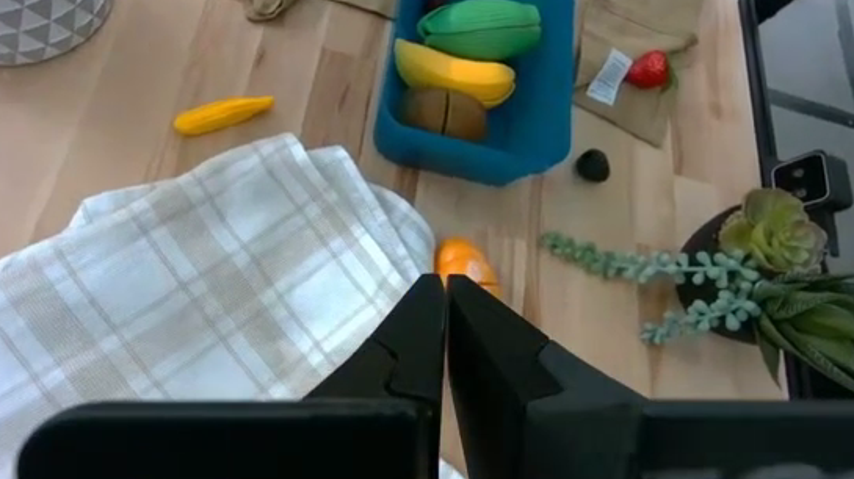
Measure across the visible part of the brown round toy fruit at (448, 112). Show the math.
Physical size ≈ 5.6 cm
Endpoints: (405, 104), (486, 120)
Apparent size = √((486 − 405)² + (120 − 104)²) = 83 px
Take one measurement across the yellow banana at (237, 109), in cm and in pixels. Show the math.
Physical size ≈ 6.6 cm
Endpoints: (174, 127), (274, 99)
Apparent size = √((274 − 174)² + (127 − 99)²) = 104 px
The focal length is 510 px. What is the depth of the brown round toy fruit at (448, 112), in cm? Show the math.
Distance from the camera = focal length × physical size / apparent size = 510 × 5.6 / 83 = 34.4 cm
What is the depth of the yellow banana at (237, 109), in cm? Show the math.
Distance from the camera = focal length × physical size / apparent size = 510 × 6.6 / 104 = 32.4 cm
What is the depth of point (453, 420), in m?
0.318
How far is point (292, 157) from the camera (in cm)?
29.9
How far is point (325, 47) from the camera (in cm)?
37.9
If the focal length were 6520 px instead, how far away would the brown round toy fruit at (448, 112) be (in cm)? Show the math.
Distance from the camera = focal length × physical size / apparent size = 6520 × 5.6 / 83 = 439.9 cm
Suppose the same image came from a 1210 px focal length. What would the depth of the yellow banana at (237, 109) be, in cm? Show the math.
Distance from the camera = focal length × physical size / apparent size = 1210 × 6.6 / 104 = 76.8 cm
